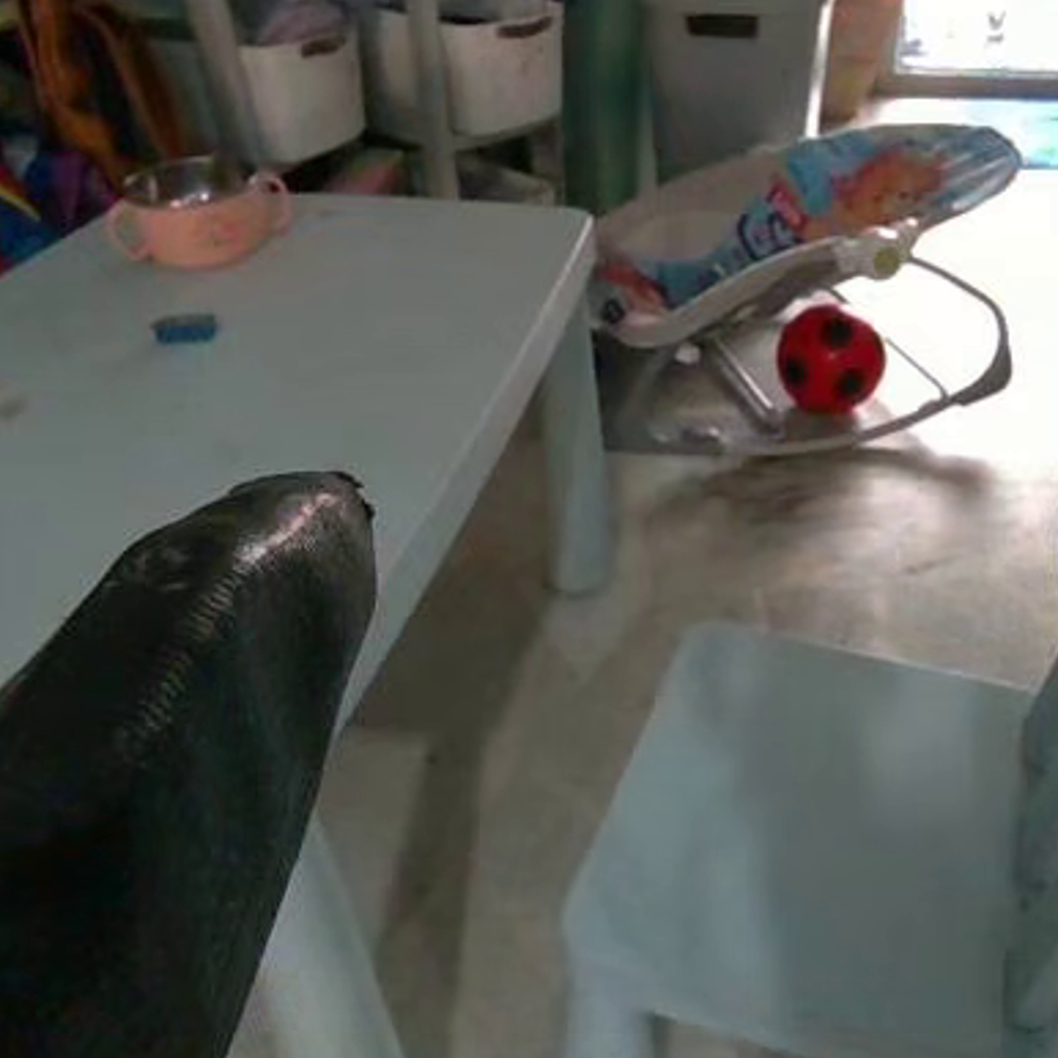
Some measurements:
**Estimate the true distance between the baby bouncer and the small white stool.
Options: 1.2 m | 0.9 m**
0.9 m

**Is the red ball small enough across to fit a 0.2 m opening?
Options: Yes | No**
Yes

